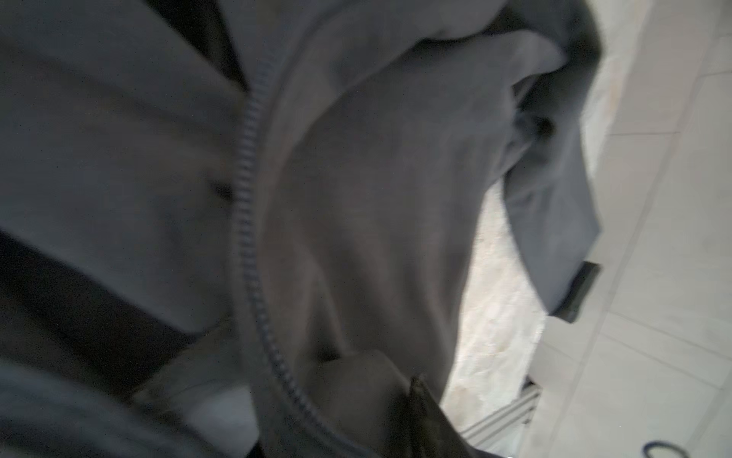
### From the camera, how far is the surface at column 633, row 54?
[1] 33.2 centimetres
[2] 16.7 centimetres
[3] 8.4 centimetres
[1] 33.2 centimetres

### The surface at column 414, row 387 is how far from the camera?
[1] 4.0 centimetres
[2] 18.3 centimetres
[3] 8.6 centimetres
[3] 8.6 centimetres

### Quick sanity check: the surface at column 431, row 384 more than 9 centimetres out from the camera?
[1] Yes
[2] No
[1] Yes

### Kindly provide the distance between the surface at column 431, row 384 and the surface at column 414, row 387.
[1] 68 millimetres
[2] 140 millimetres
[2] 140 millimetres

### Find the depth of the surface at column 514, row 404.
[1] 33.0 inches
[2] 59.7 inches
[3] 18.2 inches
[3] 18.2 inches

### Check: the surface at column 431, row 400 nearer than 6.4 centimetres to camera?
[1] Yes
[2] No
[2] No

